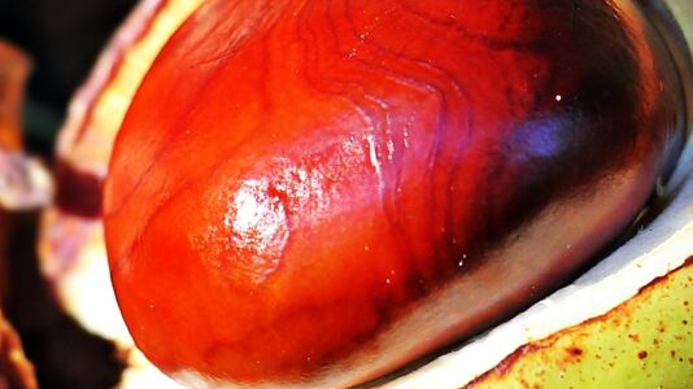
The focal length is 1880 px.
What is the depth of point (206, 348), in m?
0.101
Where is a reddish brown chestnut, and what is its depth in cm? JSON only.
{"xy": [383, 154], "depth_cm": 9.6}
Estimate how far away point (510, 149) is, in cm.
9.6
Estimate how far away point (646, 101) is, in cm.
9.9
